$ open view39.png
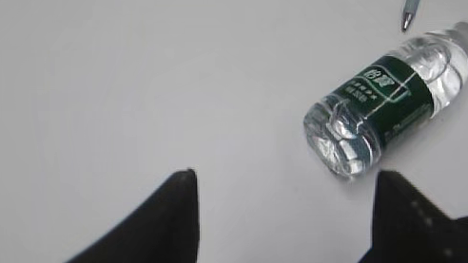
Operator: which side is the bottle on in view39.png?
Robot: Right
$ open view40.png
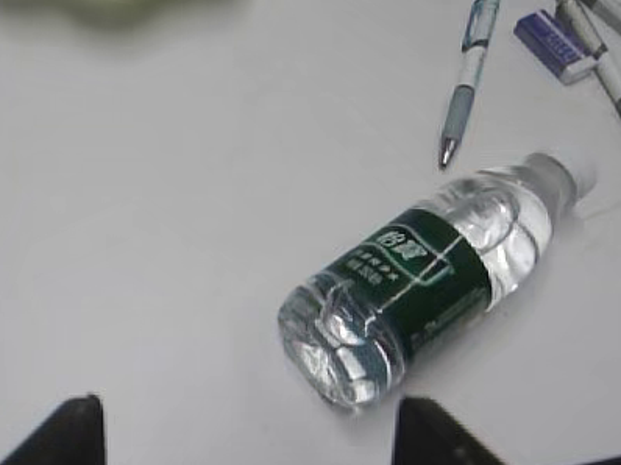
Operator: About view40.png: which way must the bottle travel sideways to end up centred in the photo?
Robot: Left
